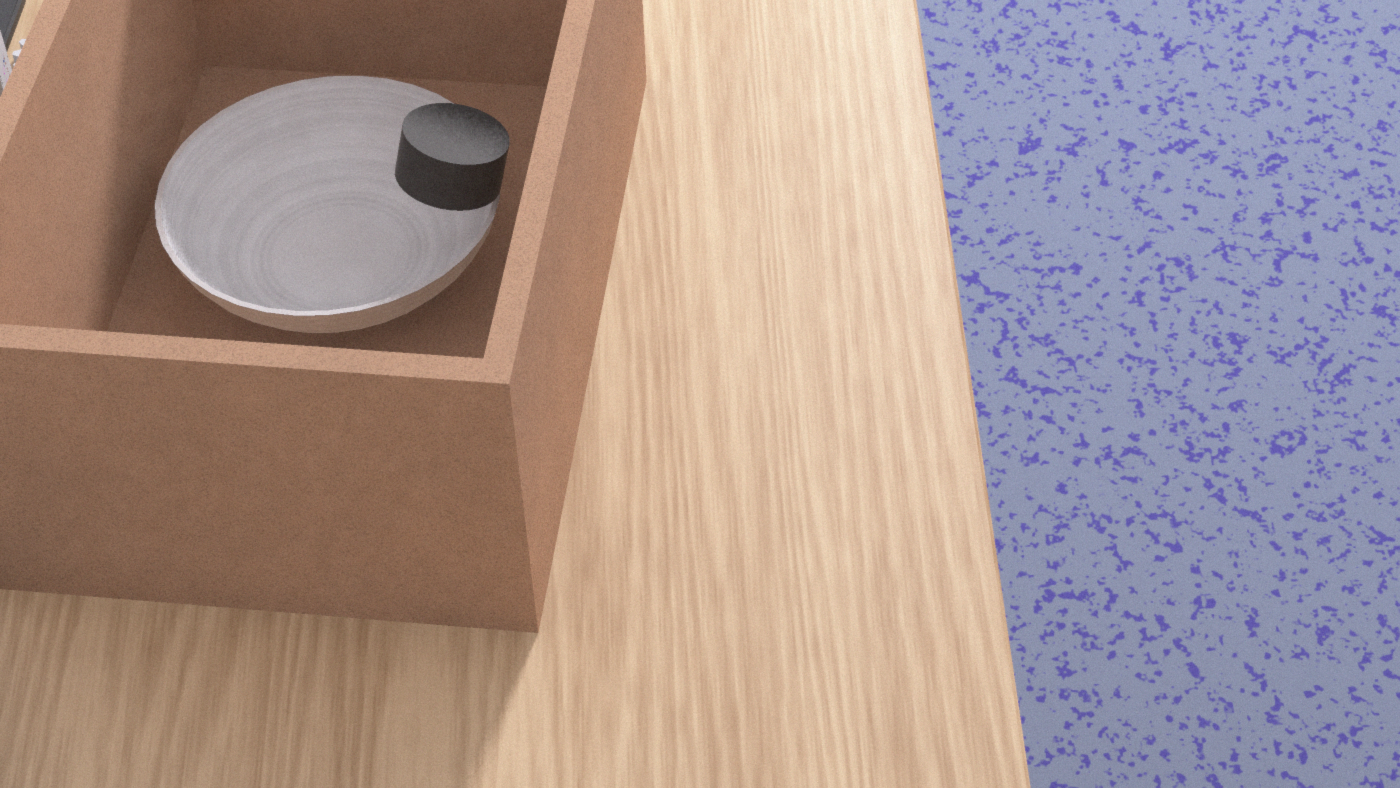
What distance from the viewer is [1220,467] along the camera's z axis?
2114 millimetres

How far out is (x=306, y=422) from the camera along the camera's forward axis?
41.82 inches

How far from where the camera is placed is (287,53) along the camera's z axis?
4.607 feet

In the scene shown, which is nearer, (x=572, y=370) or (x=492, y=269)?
(x=572, y=370)

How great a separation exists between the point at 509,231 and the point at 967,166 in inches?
43.38

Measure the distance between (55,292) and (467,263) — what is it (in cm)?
19.8

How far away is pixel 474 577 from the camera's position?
1130 mm

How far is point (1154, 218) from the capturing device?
2311 mm

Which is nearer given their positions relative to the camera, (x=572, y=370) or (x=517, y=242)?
(x=517, y=242)

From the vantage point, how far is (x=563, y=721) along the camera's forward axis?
112.3 centimetres

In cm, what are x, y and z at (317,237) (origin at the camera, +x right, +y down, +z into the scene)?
(-19.9, -8.1, 132.0)

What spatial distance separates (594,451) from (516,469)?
0.526 ft

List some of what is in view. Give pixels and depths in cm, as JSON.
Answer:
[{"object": "cylinder", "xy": [451, 156], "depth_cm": 123.6}]

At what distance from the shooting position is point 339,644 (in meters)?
1.15

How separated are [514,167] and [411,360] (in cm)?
33.7

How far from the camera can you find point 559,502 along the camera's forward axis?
119.2 centimetres

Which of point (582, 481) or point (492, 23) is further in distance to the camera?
point (492, 23)

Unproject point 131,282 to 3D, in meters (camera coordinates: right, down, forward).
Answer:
(-0.293, -0.057, 1.306)
